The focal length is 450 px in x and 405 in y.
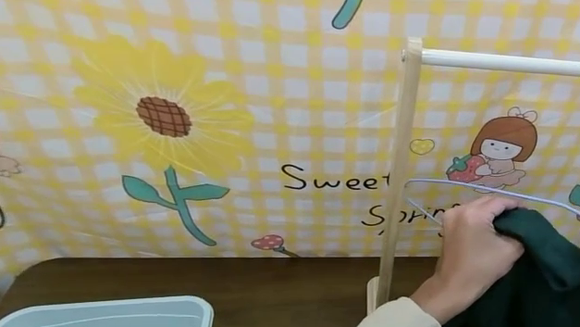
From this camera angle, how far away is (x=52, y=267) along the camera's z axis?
828 millimetres

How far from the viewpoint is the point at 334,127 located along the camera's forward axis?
53.8 cm

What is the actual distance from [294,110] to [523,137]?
0.970 feet

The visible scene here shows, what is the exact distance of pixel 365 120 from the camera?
52.6 centimetres

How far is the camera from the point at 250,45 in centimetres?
47.9

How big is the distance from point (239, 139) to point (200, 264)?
0.324 m

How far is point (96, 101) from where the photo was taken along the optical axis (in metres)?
0.586

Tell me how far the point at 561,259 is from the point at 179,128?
442mm

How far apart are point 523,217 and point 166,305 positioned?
1.450 ft

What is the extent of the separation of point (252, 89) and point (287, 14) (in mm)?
98

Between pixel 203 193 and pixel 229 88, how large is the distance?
195 millimetres

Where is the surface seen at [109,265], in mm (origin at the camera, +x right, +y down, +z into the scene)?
(-275, 185, 824)

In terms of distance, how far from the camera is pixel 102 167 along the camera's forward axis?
0.638m

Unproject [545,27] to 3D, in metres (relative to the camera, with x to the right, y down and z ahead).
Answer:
(0.273, -0.169, 0.456)

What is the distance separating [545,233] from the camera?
0.378 m

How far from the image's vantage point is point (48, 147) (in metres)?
0.629

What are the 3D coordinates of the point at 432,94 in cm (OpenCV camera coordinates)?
(15.9, -9.0, 50.6)

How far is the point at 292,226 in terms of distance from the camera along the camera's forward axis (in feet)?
2.240
